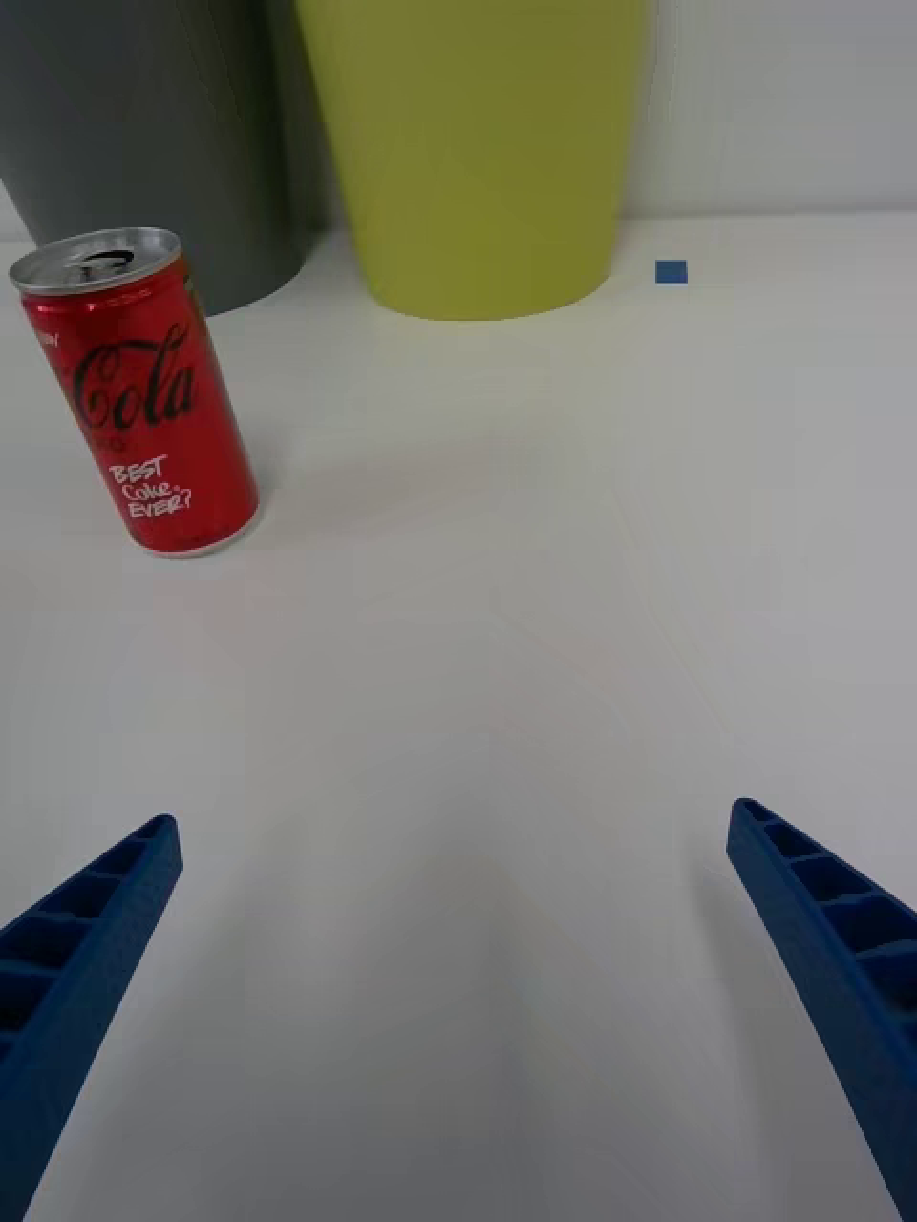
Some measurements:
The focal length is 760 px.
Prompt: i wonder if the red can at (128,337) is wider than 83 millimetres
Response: No

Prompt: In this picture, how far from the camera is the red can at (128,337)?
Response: 0.222 metres

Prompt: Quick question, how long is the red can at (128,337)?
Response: 0.109 metres

